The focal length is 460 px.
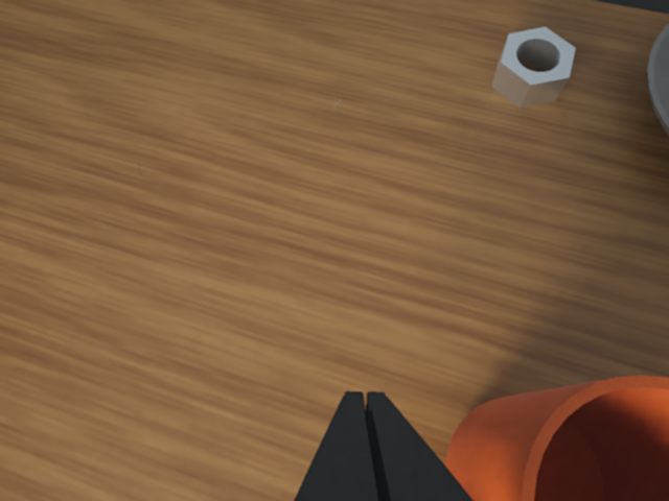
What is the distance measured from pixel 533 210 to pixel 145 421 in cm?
23.0

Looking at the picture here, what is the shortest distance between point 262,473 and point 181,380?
0.199 feet

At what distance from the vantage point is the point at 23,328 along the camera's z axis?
9.61 inches

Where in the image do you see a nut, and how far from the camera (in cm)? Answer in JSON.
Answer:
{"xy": [538, 55], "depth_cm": 27.9}

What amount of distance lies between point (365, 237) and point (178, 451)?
14.2 cm

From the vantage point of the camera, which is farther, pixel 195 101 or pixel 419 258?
pixel 195 101

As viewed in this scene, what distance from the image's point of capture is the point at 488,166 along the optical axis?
0.263m

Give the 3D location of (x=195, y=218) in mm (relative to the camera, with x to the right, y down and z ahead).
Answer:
(-79, -18, 261)

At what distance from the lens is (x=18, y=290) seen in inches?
9.91

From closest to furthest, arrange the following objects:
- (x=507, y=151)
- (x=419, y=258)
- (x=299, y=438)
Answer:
(x=299, y=438), (x=419, y=258), (x=507, y=151)

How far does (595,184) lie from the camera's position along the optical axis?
0.839 feet

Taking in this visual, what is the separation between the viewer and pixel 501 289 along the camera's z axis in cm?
23.8

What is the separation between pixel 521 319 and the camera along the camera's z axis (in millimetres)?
232

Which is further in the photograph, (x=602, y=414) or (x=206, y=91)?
(x=206, y=91)

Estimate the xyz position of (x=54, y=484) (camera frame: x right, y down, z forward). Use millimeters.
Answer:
(-132, 111, 216)

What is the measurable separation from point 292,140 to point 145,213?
0.096 metres

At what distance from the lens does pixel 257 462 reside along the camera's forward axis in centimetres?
21.5

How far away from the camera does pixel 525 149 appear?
266mm
